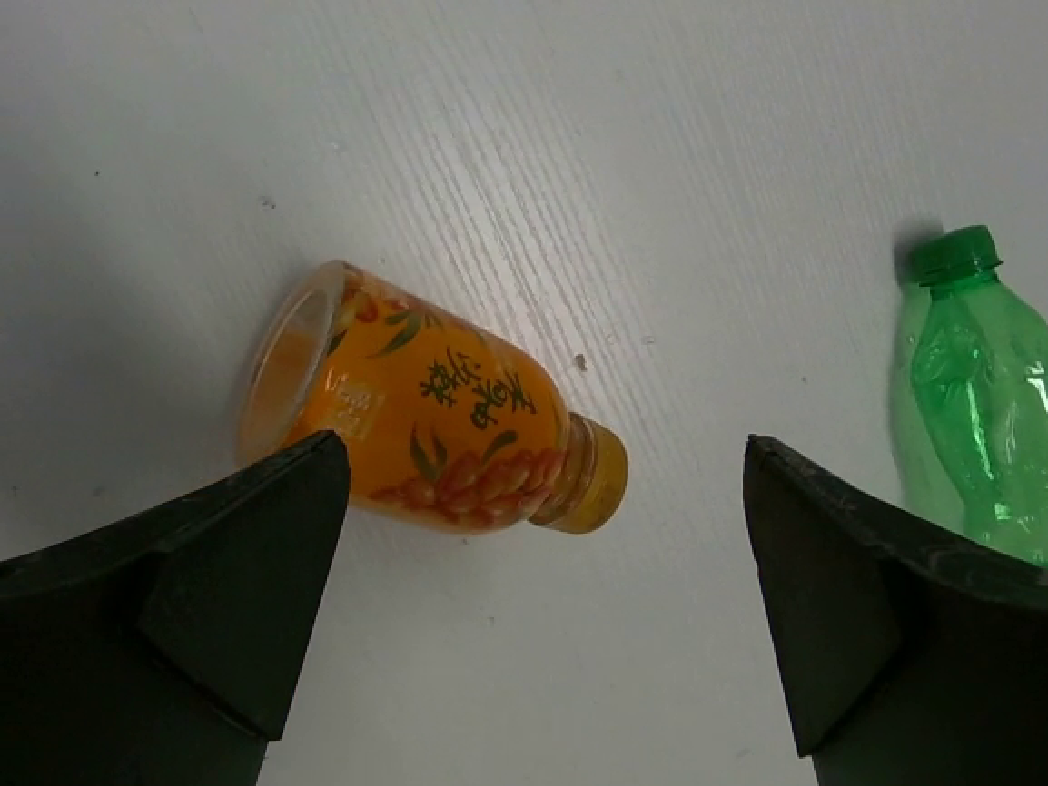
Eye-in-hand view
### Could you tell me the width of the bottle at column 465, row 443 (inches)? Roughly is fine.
2 inches

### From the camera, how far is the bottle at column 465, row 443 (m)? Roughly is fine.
0.19 meters

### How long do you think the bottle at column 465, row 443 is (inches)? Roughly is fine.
5 inches

